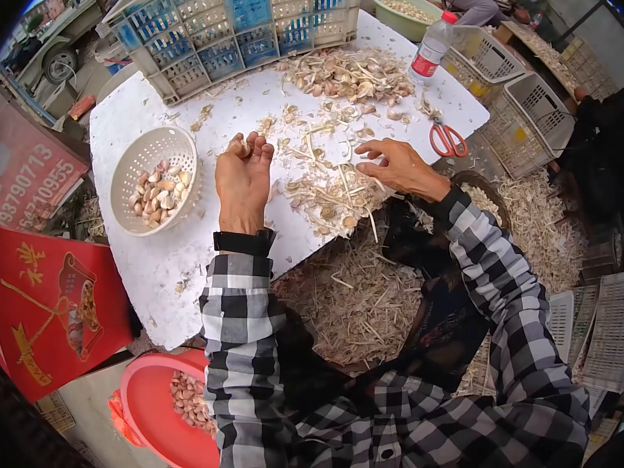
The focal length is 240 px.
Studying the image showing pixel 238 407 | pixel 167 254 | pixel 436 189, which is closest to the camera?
pixel 238 407

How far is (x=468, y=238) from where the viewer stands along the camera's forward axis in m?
0.259

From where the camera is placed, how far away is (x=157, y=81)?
1.196ft

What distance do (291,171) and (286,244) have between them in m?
0.133

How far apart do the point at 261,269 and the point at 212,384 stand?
0.472 feet

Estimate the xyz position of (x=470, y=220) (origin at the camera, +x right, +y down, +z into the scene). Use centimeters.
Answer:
(20.0, -1.6, 25.6)

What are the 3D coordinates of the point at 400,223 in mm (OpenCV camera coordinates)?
(253, -28, 655)

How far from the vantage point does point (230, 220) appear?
0.252 metres

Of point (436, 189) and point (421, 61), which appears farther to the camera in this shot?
point (421, 61)

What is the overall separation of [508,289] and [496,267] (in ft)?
0.112

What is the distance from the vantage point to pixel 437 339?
331 millimetres

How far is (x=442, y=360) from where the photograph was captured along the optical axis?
327 millimetres

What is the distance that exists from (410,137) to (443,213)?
249 millimetres

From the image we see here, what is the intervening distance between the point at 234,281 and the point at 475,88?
95.1 centimetres

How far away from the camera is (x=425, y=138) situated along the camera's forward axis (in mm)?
449

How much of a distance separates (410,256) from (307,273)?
0.287 meters

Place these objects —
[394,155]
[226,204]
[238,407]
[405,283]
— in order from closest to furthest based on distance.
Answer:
[238,407], [226,204], [394,155], [405,283]

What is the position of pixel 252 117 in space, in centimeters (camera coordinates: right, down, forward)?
(-12.5, -23.8, 44.3)

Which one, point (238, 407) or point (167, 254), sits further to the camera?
point (167, 254)

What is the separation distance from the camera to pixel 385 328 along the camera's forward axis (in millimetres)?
645

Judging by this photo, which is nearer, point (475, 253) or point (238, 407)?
point (238, 407)

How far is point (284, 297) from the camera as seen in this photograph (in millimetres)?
682

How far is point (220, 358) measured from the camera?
0.710 ft
